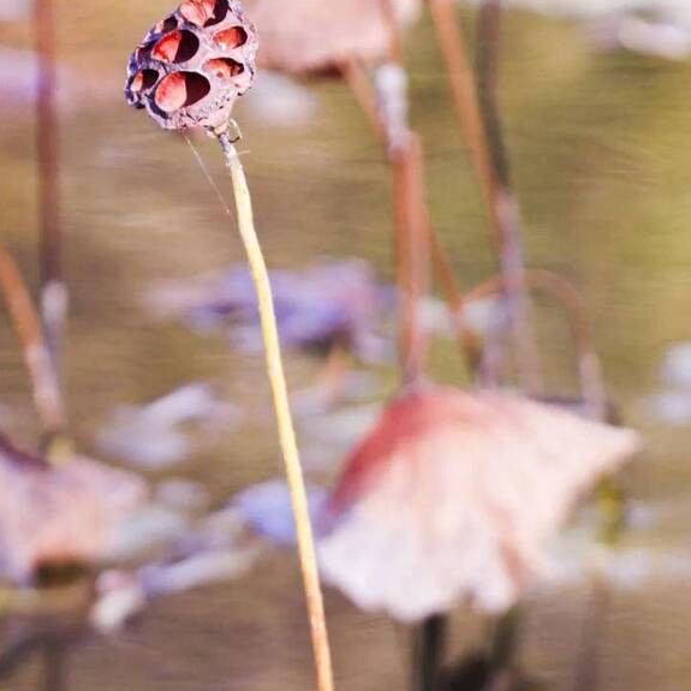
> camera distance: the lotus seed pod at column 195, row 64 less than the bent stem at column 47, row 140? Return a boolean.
True
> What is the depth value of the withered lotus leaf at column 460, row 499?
154.4 centimeters.
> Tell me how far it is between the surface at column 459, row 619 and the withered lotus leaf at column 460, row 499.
8.0 centimeters.
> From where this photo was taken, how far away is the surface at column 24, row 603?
157.0 centimeters.
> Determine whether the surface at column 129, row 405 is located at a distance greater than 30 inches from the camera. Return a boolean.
True
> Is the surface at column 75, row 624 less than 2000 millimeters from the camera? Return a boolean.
True
